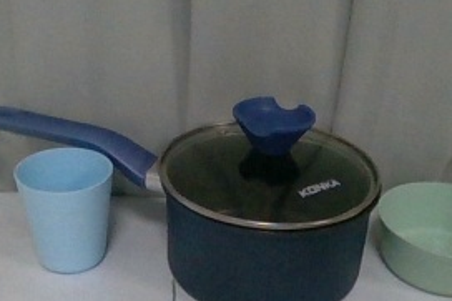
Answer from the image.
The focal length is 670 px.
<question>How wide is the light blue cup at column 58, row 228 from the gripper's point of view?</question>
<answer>6.5cm</answer>
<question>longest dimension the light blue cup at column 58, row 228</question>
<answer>10.3cm</answer>
